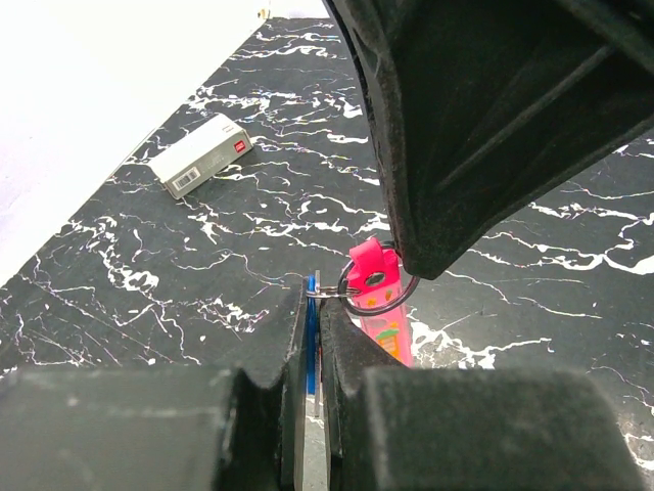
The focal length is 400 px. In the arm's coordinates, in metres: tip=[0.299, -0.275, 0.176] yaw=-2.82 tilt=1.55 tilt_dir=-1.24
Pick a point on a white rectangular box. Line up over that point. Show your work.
White rectangular box: pixel (219, 142)
Going straight down, the gripper lands at: (372, 424)
Gap right in the image ≈ -0.152 m
Gap up in the image ≈ 0.310 m
Image right, in the arm's axes = (cos(yaw), sin(yaw)) = (cos(-2.82), sin(-2.82)) = (-0.949, -0.316)
Image up, in the arm's axes = (-sin(yaw), cos(yaw)) = (0.316, -0.949)
Move = gap right * image right + gap up * image up = -0.152 * (-0.949, -0.316) + 0.310 * (0.316, -0.949) = (0.242, -0.246) m
Target = tip + move = (0.299, -0.275) + (0.242, -0.246) = (0.541, -0.521) m
Length of the move = sqrt(0.242^2 + (-0.246)^2) = 0.345 m
Lined up to begin with (within 0.02 m)? 0.345 >= 0.02, so no
